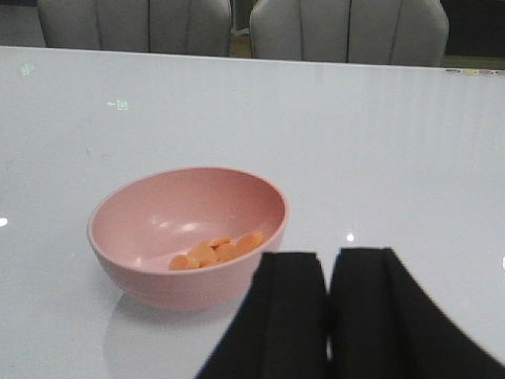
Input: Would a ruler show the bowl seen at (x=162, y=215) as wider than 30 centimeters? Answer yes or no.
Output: No
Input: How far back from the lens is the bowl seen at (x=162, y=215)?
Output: 398 millimeters
